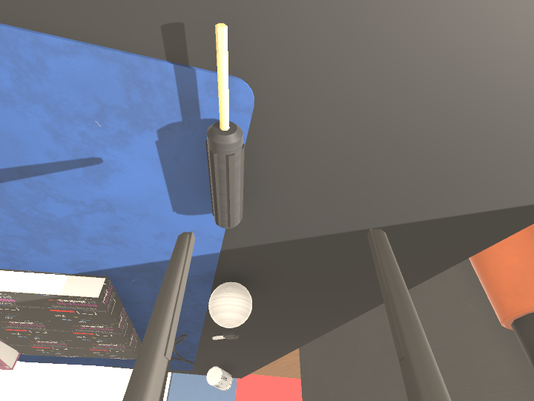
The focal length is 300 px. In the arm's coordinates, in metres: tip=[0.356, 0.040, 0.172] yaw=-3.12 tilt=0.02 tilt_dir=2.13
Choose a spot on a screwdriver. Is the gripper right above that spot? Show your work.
Screwdriver: at (225, 148)
Spot straight below the gripper: (276, 120)
Offset right in the image ~ -0.026 m
Offset up in the image ~ -0.001 m
Image right, in the arm's axes = (cos(yaw), sin(yaw)) = (cos(-3.12), sin(-3.12)) = (-1.000, -0.022)
Image up, in the arm's axes = (-sin(yaw), cos(yaw)) = (0.022, -1.000)
Move = offset right * image right + offset up * image up = -0.026 * (-1.000, -0.022) + (-0.001) * (0.022, -1.000) = (0.026, 0.002) m
Target = tip + move = (0.356, 0.040) + (0.026, 0.002) = (0.382, 0.042) m
Length of the move = sqrt(0.026**2 + 0.002**2) = 0.026 m
Lined up (within 0.02 m)? 0.026 >= 0.02, so no
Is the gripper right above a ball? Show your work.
Ball: at (230, 304)
Spot straight below the gripper: (276, 120)
Offset right in the image ~ -0.046 m
Offset up in the image ~ -0.177 m
Image right, in the arm's axes = (cos(yaw), sin(yaw)) = (cos(-3.12), sin(-3.12)) = (-1.000, -0.022)
Image up, in the arm's axes = (-sin(yaw), cos(yaw)) = (0.022, -1.000)
Move = offset right * image right + offset up * image up = -0.046 * (-1.000, -0.022) + (-0.177) * (0.022, -1.000) = (0.042, 0.178) m
Target = tip + move = (0.356, 0.040) + (0.042, 0.178) = (0.398, 0.218) m
Length of the move = sqrt(0.042**2 + 0.178**2) = 0.183 m
Lined up (within 0.02 m)? 0.183 >= 0.02, so no
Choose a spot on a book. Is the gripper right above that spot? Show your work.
Book: at (64, 315)
Spot straight below the gripper: (276, 120)
Offset right in the image ~ -0.228 m
Offset up in the image ~ -0.218 m
Image right, in the arm's axes = (cos(yaw), sin(yaw)) = (cos(-3.12), sin(-3.12)) = (-1.000, -0.022)
Image up, in the arm's axes = (-sin(yaw), cos(yaw)) = (0.022, -1.000)
Move = offset right * image right + offset up * image up = -0.228 * (-1.000, -0.022) + (-0.218) * (0.022, -1.000) = (0.223, 0.223) m
Target = tip + move = (0.356, 0.040) + (0.223, 0.223) = (0.579, 0.263) m
Length of the move = sqrt(0.223**2 + 0.223**2) = 0.315 m
Lined up (within 0.02 m)? 0.315 >= 0.02, so no
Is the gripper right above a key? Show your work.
Key: at (227, 336)
Spot straight below the gripper: (276, 120)
Offset right in the image ~ -0.077 m
Offset up in the image ~ -0.363 m
Image right, in the arm's axes = (cos(yaw), sin(yaw)) = (cos(-3.12), sin(-3.12)) = (-1.000, -0.022)
Image up, in the arm's axes = (-sin(yaw), cos(yaw)) = (0.022, -1.000)
Move = offset right * image right + offset up * image up = -0.077 * (-1.000, -0.022) + (-0.363) * (0.022, -1.000) = (0.069, 0.365) m
Target = tip + move = (0.356, 0.040) + (0.069, 0.365) = (0.425, 0.405) m
Length of the move = sqrt(0.069**2 + 0.365**2) = 0.371 m
Lined up (within 0.02 m)? 0.371 >= 0.02, so no
